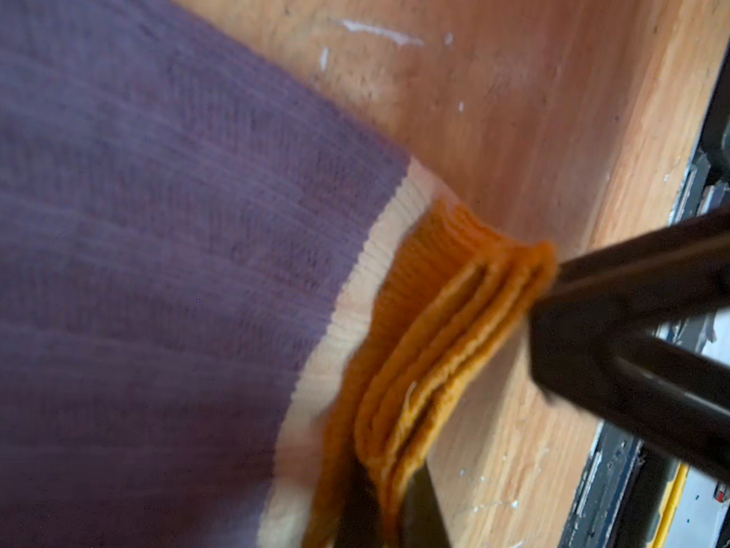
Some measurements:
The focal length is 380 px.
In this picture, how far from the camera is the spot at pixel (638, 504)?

0.226 meters

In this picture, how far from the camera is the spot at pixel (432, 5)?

0.081 meters

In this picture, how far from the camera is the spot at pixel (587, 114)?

0.121 meters

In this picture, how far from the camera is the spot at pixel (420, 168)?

0.088 meters

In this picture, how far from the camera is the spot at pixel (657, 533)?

0.224 meters

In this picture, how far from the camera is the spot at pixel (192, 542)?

0.077 meters

